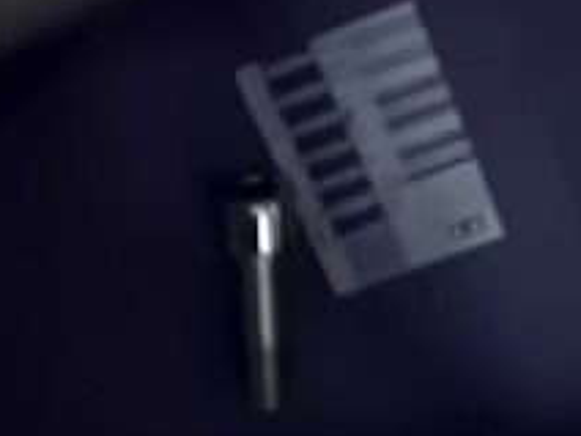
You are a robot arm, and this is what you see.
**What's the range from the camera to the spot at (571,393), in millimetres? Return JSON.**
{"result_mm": 213}

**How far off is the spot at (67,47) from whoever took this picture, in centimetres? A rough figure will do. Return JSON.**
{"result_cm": 20}

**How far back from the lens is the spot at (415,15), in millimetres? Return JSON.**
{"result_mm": 188}

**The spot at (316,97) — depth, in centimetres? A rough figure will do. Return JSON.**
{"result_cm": 20}

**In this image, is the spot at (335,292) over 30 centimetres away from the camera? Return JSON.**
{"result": false}

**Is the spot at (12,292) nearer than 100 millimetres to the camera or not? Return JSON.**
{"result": false}

